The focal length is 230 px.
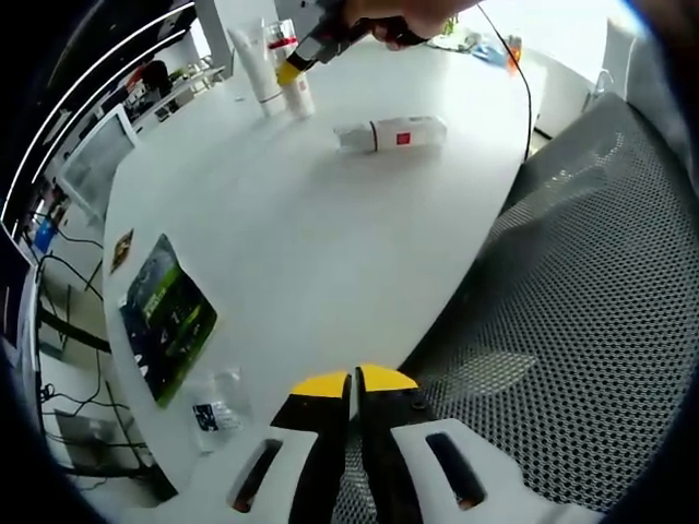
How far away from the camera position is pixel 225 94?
1.636ft

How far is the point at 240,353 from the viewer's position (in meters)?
0.141

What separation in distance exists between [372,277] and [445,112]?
0.278m

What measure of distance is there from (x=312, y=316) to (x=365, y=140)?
17.5cm

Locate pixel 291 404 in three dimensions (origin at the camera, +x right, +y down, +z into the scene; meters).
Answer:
(-0.025, 0.057, 0.077)

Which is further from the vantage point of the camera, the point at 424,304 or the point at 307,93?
the point at 307,93

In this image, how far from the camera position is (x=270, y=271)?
0.558ft

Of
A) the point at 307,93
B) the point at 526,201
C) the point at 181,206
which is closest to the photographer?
the point at 526,201

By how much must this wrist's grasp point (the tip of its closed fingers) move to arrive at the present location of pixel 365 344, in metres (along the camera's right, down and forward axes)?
(0.010, 0.001, 0.014)

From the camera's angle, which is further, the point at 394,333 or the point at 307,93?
the point at 307,93

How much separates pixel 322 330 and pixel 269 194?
0.474 feet

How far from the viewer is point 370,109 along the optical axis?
282 millimetres

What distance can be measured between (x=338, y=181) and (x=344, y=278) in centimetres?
10.0

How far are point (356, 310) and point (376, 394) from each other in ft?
0.230

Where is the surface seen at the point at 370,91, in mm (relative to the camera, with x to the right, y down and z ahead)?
(29, -297, 324)

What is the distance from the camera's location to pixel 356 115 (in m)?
0.276

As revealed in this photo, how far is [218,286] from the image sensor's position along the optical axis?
169 millimetres

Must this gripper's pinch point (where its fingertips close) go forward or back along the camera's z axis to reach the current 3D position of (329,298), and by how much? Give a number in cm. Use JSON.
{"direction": "forward", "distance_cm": 3.1}

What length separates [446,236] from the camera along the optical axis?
169 millimetres

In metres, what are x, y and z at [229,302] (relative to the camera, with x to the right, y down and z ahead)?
(-0.097, 0.032, 0.161)

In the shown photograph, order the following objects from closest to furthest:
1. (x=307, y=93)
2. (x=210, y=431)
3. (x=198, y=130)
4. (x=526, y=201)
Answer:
(x=210, y=431) < (x=526, y=201) < (x=307, y=93) < (x=198, y=130)

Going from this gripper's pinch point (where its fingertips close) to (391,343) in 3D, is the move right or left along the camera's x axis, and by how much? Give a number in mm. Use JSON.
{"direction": "right", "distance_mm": 26}

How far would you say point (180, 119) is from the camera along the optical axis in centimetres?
48.9

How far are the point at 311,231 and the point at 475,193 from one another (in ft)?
0.497

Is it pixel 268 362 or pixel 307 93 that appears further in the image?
pixel 307 93

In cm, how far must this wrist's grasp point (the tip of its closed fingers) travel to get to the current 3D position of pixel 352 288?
4.6

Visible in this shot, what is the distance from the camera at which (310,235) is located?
18.2cm
